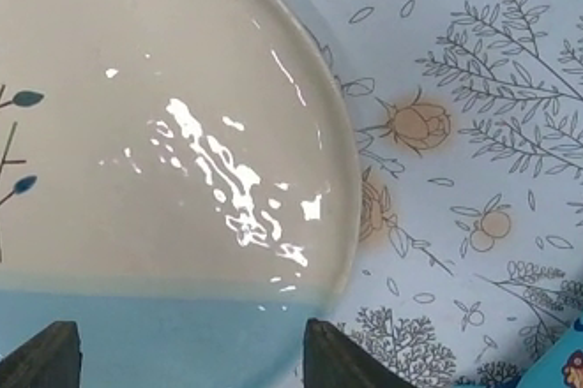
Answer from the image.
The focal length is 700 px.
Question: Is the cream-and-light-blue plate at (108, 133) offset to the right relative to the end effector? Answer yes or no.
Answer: no

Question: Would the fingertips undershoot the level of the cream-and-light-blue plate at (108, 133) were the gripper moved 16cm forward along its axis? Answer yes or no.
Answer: no

